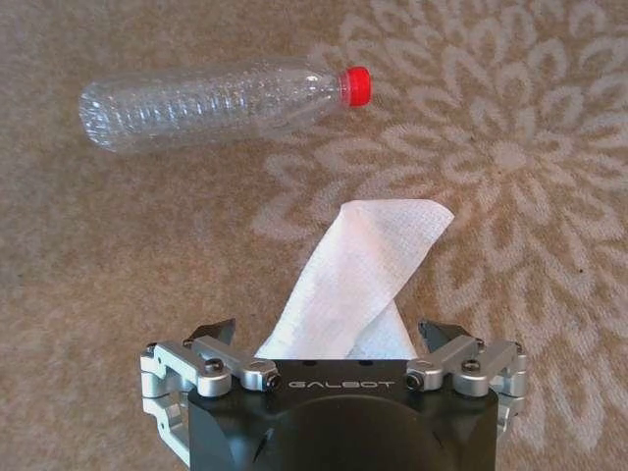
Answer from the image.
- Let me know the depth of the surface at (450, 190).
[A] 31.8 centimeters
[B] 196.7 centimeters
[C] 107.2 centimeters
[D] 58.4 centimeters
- A
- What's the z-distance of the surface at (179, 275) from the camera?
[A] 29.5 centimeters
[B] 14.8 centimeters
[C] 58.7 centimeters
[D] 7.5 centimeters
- A
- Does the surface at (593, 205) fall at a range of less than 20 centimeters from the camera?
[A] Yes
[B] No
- B
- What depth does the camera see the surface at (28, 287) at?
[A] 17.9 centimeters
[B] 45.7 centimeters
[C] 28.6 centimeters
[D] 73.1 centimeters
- C
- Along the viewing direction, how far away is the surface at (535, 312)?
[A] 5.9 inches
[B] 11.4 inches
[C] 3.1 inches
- B
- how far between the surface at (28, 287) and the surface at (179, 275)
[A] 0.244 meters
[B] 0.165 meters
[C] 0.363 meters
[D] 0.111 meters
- D
